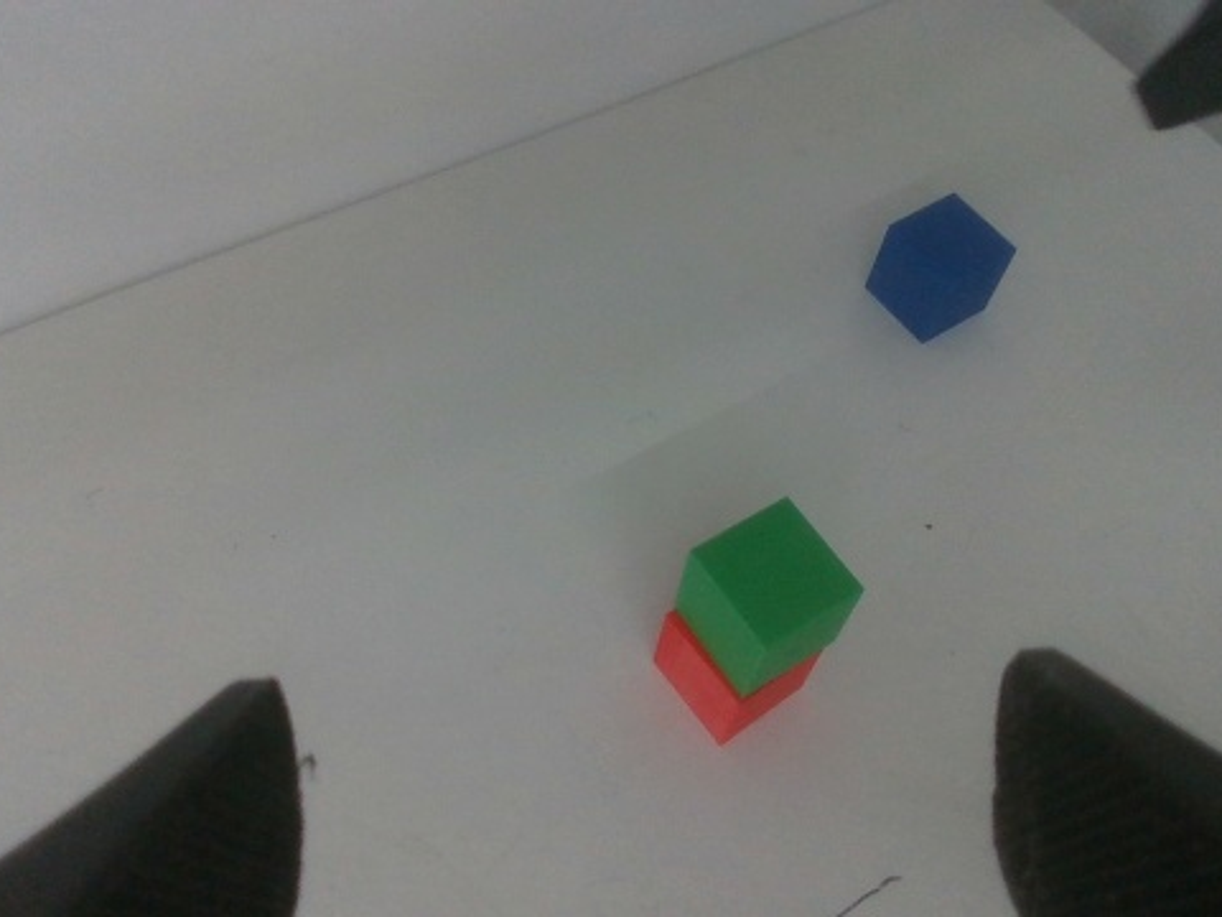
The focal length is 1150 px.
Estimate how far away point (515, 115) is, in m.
0.684
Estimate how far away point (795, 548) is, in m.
0.438
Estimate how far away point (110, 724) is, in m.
0.507
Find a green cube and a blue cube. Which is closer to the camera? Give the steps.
Green cube: pixel (772, 594), depth ≈ 42.9 cm
Blue cube: pixel (948, 253), depth ≈ 61.5 cm
Compare the depths: 42.9 < 61.5
Answer: green cube
